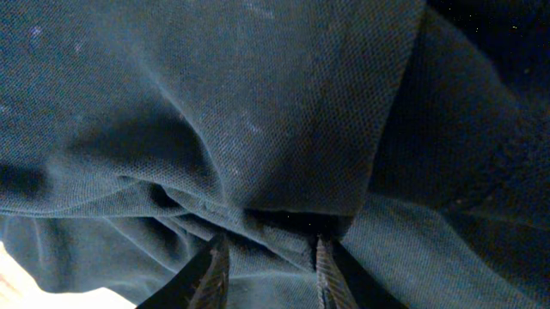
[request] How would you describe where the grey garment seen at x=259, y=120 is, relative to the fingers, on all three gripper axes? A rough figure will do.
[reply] left 4 millimetres; up 46 millimetres; forward 5 millimetres
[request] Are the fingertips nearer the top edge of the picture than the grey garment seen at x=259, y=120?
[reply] no
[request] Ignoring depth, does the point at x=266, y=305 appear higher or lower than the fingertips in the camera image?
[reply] lower
